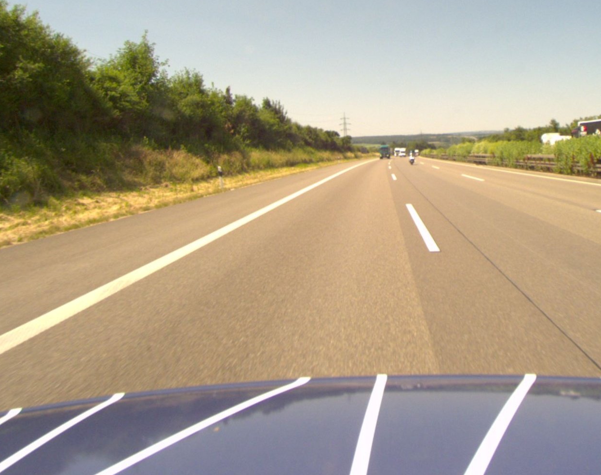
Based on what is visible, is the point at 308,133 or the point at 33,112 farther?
the point at 308,133

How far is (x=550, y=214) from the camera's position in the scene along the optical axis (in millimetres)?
10011

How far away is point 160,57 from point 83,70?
779 cm

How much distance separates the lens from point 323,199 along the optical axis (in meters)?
15.8

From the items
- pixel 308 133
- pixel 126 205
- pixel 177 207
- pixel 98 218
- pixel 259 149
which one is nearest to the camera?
pixel 98 218

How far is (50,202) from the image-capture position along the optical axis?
1491 cm

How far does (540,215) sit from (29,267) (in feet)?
33.7

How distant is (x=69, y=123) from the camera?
21.8 m

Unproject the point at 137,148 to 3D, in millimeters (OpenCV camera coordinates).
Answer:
(-7676, -4448, 22737)

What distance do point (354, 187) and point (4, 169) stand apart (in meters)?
12.4

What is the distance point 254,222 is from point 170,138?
18.9 m

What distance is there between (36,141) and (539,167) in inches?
976

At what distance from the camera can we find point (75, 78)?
21325mm

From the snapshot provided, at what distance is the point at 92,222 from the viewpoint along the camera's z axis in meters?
12.3

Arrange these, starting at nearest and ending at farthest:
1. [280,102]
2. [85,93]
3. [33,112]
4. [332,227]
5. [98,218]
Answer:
[332,227] < [98,218] < [33,112] < [85,93] < [280,102]

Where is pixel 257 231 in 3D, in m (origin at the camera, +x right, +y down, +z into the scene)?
(-0.83, -0.18, 10.01)

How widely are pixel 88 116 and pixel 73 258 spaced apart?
15.9 m

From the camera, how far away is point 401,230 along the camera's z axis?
9.08 m

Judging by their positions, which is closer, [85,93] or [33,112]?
[33,112]

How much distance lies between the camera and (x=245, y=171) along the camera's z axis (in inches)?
1314

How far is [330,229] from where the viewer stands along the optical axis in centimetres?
973

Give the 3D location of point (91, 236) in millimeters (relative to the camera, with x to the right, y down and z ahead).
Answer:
(-4364, -140, 10680)

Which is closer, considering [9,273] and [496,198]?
[9,273]
